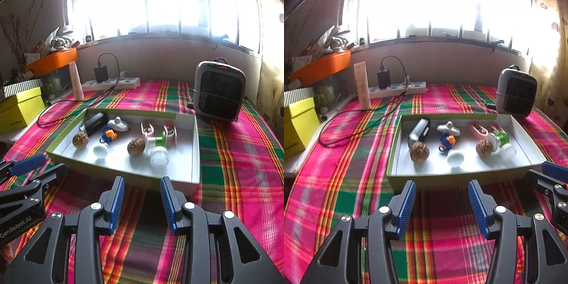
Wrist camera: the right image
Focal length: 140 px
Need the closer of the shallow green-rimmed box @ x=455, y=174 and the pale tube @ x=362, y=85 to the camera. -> the shallow green-rimmed box
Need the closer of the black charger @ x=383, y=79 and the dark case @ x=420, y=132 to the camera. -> the dark case
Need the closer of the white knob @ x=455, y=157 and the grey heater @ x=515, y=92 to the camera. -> the white knob
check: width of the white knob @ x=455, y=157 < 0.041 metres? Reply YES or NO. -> YES
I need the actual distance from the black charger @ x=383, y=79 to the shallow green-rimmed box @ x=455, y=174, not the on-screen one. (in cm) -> 43.0 centimetres
